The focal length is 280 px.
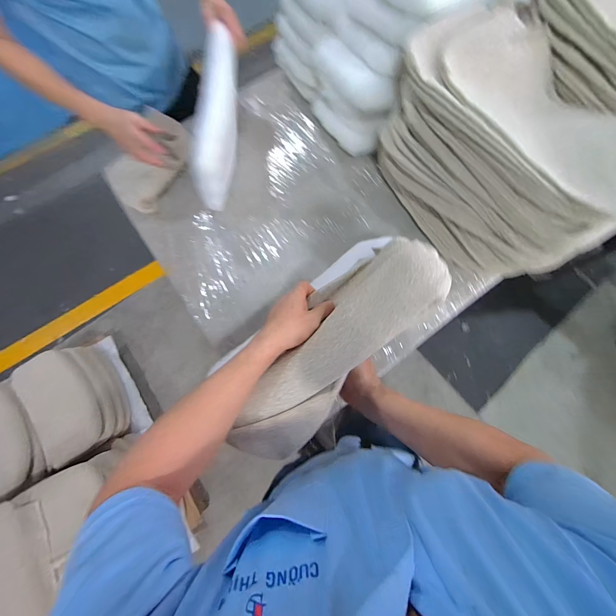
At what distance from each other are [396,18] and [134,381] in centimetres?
168.9

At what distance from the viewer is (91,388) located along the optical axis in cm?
118.7

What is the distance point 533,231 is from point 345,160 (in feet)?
1.846

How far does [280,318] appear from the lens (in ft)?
1.319

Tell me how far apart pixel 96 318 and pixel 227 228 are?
135.8 centimetres

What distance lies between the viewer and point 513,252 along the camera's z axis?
582 millimetres

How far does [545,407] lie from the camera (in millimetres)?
1343

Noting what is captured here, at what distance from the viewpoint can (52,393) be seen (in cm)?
115.1

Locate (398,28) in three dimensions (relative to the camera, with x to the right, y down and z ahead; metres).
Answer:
(0.188, -0.580, 0.579)

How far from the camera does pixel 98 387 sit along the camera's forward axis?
121.3 cm

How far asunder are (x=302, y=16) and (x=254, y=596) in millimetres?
1156

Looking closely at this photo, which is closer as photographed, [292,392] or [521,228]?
[292,392]

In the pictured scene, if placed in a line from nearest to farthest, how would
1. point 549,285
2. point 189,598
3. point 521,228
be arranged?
1. point 189,598
2. point 521,228
3. point 549,285

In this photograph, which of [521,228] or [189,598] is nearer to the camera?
[189,598]

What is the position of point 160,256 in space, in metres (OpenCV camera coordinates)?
(-0.439, -0.153, 0.825)

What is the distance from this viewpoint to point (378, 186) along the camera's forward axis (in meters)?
0.821

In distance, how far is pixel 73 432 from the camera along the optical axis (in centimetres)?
108.9

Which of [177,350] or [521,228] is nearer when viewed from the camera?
[521,228]

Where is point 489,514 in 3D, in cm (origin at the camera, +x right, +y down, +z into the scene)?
(15.1, 17.2, 23.2)

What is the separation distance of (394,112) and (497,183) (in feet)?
0.971

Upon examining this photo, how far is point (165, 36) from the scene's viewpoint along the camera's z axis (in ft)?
2.646

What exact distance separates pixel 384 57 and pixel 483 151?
0.330 metres

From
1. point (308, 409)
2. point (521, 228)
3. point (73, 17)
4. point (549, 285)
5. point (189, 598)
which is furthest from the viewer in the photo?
point (549, 285)
